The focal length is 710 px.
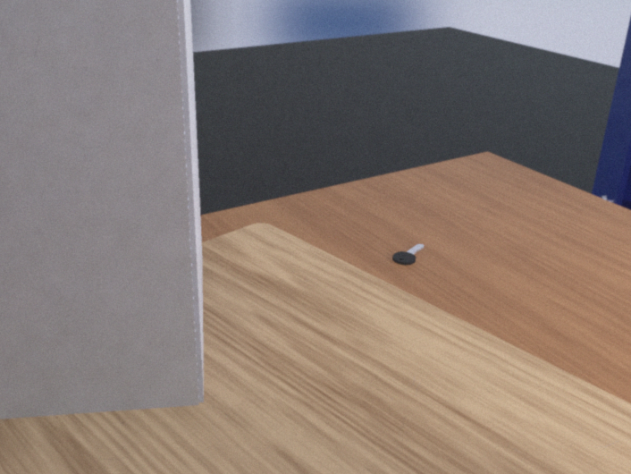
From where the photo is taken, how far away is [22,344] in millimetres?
463

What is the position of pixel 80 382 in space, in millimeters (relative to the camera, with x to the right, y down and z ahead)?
(-161, 100, 483)

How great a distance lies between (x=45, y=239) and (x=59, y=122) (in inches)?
3.01

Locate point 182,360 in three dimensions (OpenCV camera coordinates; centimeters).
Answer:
(-9.2, 8.6, 48.7)

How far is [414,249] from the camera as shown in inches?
28.72

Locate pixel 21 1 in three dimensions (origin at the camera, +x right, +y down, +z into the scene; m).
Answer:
(-0.155, -0.125, 0.371)

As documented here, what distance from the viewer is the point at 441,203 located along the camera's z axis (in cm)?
84.7

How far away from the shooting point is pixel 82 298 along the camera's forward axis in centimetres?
45.4

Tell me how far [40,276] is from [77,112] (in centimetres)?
11.2

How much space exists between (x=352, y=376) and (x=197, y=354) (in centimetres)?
12.4

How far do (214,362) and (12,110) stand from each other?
249 millimetres

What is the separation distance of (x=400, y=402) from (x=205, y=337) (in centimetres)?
17.1

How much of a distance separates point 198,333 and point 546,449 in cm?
24.8

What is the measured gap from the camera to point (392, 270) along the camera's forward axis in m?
0.695

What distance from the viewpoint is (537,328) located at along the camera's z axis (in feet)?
2.002

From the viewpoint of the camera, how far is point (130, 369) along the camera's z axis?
0.484 meters

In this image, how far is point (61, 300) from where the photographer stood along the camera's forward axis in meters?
0.453

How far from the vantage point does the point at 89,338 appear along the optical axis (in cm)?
46.9
